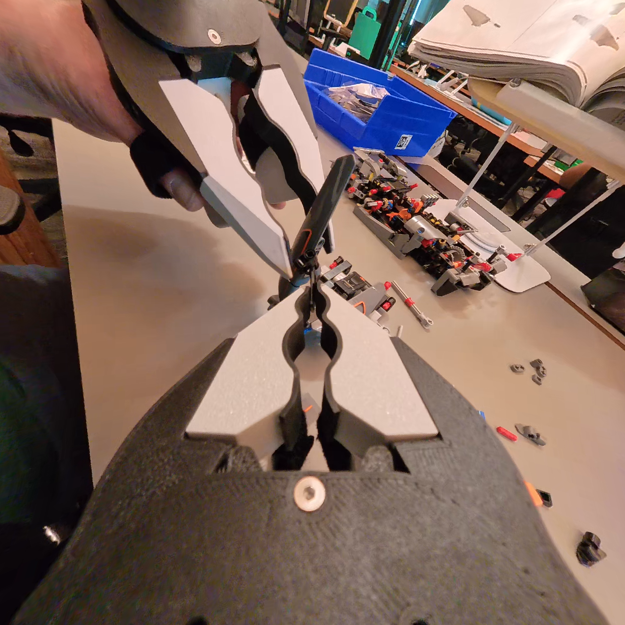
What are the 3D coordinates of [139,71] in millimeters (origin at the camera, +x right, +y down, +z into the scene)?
(-72, -100, 108)

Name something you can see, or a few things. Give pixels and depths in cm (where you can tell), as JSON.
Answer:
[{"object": "partly built car chassis", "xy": [423, 230], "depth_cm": 30.5}, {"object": "sub-assembly", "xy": [321, 209], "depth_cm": 14.1}, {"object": "blue bin", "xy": [372, 111]}, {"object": "open booklet", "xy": [507, 40], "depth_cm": 31.5}]

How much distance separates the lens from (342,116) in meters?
0.502

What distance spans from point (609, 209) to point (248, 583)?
1.309 metres

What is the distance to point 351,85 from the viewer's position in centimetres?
60.8

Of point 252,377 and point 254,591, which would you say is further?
point 252,377

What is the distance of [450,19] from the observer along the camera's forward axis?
1.175 ft

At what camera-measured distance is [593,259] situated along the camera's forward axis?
0.899m

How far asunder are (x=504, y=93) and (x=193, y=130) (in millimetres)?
409

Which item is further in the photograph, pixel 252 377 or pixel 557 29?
pixel 557 29

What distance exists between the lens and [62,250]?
0.961 metres

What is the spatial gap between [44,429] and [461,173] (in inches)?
89.83

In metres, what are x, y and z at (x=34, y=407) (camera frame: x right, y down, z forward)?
(-0.185, 0.063, 0.174)

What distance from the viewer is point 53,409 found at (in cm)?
17.9

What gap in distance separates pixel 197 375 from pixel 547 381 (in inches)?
13.55

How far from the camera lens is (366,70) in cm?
61.4

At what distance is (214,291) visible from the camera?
212 mm

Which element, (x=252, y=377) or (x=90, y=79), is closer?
(x=252, y=377)
